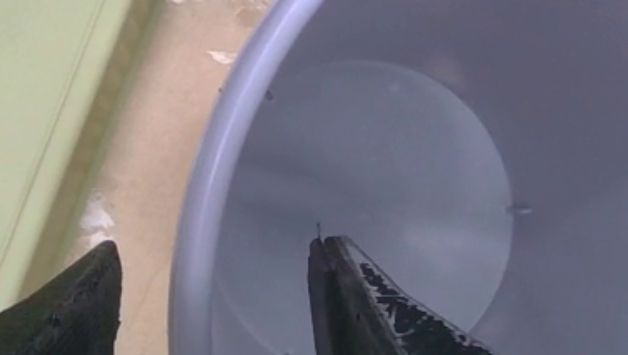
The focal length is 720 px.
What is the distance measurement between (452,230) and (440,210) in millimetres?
14

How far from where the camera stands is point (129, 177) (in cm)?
41.8

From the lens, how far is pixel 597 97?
13.05 inches

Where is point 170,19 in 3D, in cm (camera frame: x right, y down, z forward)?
(-8.7, -9.5, 42.1)

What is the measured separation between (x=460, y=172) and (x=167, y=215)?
0.182 meters

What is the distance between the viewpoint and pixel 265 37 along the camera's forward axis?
0.156 metres

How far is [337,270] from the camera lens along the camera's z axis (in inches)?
5.03

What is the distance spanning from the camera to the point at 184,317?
0.153 meters

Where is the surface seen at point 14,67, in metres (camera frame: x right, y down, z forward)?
(-0.141, -0.051, 0.324)

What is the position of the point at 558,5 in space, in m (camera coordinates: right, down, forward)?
(0.095, -0.067, 0.282)

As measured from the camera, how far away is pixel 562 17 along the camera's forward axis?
0.291 m

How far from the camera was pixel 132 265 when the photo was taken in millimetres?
420

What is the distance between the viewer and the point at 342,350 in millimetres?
119

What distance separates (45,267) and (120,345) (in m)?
0.077

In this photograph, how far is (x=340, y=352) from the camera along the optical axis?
0.119 m
